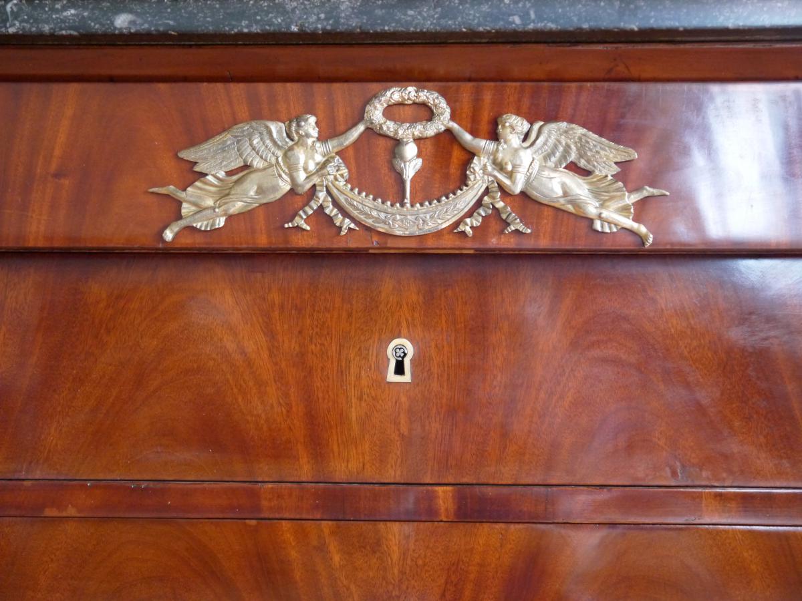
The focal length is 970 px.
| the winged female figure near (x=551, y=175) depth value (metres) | 0.764 |
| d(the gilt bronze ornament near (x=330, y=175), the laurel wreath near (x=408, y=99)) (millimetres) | 85 |
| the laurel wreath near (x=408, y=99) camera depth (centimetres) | 76.0 |
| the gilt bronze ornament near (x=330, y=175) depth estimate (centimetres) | 76.5 |
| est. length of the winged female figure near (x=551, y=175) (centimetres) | 18.0 |
